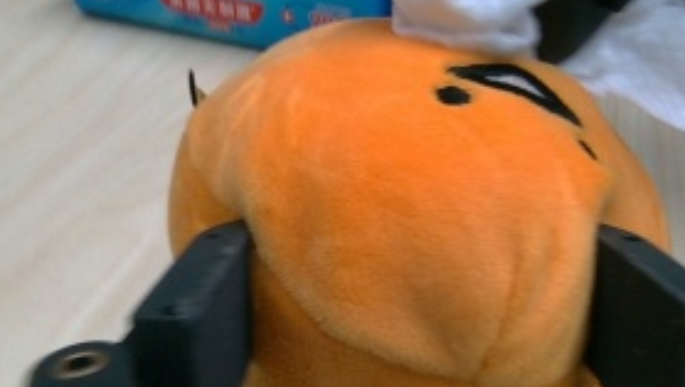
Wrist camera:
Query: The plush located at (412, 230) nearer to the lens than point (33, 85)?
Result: Yep
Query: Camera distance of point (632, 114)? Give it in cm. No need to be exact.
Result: 29
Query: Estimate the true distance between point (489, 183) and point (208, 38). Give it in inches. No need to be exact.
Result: 11
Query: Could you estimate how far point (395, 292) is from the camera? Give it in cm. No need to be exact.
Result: 8
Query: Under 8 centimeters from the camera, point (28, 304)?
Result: Nope
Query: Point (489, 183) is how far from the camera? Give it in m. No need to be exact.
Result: 0.08
